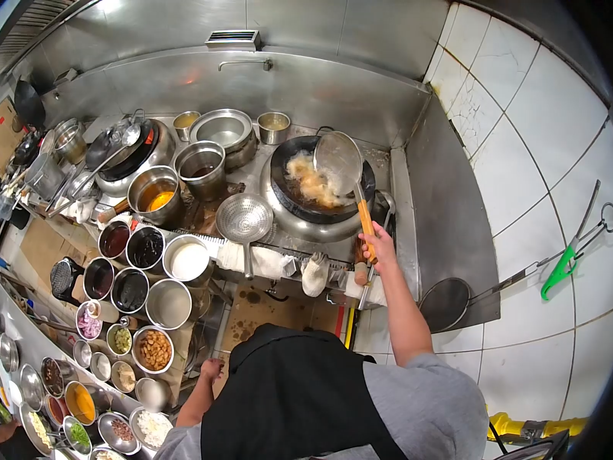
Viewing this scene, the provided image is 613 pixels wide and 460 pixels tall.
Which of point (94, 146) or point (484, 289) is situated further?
point (94, 146)

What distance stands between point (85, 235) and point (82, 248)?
0.138 m

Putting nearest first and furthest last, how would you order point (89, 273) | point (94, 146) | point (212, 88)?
point (89, 273), point (94, 146), point (212, 88)

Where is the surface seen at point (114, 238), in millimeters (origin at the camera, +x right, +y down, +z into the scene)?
(-783, 31, 728)

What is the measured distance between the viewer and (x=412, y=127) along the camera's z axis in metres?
1.095

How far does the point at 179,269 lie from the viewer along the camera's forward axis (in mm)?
743

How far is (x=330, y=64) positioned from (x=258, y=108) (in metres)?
0.468

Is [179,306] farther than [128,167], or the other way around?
[128,167]

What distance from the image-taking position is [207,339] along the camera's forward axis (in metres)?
1.159

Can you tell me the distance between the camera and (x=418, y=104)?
3.220 feet

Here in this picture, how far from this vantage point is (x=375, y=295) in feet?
2.774

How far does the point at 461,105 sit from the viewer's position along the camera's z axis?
0.668m

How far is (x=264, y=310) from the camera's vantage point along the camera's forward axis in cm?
139.4

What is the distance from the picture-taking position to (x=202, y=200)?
98.4cm

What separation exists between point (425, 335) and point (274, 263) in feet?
1.869

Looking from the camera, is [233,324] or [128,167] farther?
[233,324]

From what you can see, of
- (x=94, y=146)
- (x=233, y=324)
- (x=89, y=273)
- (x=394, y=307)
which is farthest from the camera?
(x=233, y=324)

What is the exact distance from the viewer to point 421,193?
0.965 metres

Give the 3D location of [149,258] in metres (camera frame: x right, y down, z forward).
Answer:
(-0.583, 0.104, 0.730)

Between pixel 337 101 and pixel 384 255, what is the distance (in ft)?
3.007

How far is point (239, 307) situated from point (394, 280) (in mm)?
1109

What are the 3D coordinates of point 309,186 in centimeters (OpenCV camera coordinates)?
(1.4, -16.9, 90.4)

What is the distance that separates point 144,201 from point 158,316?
49.9cm
